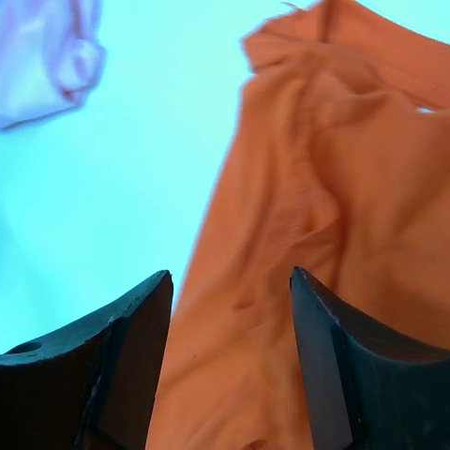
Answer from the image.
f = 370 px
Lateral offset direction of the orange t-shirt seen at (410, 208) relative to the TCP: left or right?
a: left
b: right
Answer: b
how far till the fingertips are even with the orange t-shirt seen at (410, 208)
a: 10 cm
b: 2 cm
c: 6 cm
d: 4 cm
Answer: d
